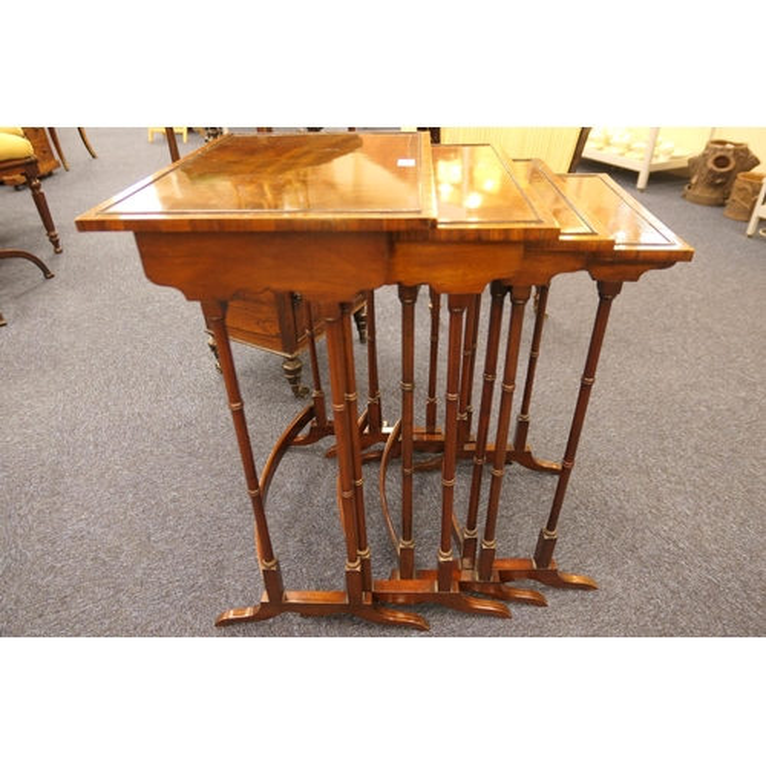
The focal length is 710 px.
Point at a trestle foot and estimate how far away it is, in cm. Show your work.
Position in the image: (322, 610)
Edges: (224, 612), (428, 622)
Size in the image = sqrt((428 - 224)^2 + (622 - 612)^2) = 204 px
Real size: about 32.2 cm
Depth = focal length * real size / size in the image = 710 * 32.2 / 204 = 112.1 cm
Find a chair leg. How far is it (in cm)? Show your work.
Position in the image: (43, 209)
Edges: (28, 170), (58, 252)
Size in the image = sqrt((58 - 28)^2 + (252 - 170)^2) = 87 px
Real size: about 26.2 cm
Depth = focal length * real size / size in the image = 710 * 26.2 / 87 = 213.8 cm
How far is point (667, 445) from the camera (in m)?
1.461
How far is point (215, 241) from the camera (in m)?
0.816
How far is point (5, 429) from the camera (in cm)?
153.8
